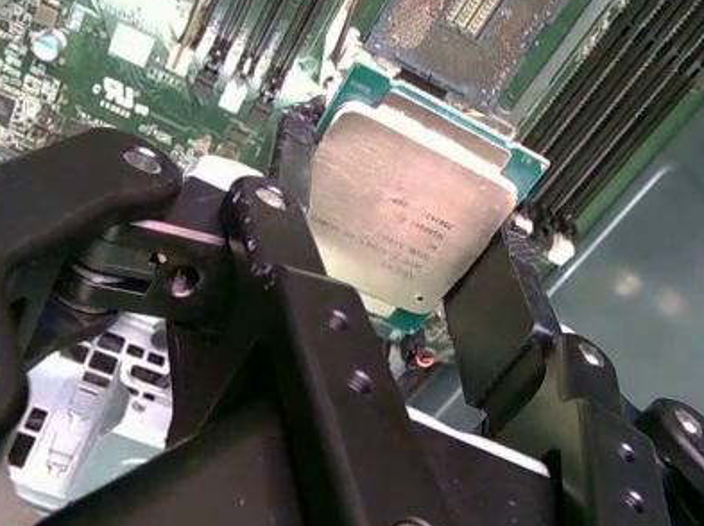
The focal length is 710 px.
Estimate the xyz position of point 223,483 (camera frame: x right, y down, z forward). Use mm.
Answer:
(-12, 21, 68)

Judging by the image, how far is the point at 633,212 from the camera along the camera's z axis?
26.6cm

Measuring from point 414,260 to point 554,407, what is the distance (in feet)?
0.173

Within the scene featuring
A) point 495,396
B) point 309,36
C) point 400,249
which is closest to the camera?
point 495,396

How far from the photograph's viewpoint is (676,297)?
0.229 metres

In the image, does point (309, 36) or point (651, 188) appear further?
point (651, 188)

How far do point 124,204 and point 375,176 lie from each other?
58 millimetres

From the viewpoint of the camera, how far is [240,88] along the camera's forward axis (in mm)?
232

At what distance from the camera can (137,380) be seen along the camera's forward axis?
313 millimetres

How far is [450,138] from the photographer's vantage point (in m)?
0.146

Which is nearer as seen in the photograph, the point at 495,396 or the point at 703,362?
the point at 495,396

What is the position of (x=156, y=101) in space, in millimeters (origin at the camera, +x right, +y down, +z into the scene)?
(-70, -58, 252)

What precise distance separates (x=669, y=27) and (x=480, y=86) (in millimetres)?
64

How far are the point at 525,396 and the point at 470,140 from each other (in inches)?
2.10

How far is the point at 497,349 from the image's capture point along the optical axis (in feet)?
0.449

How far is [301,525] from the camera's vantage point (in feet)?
0.225

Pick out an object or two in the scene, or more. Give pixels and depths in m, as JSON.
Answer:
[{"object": "small square silver-topped cpu", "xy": [405, 186], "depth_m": 0.144}]

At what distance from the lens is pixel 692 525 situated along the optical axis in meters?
0.108
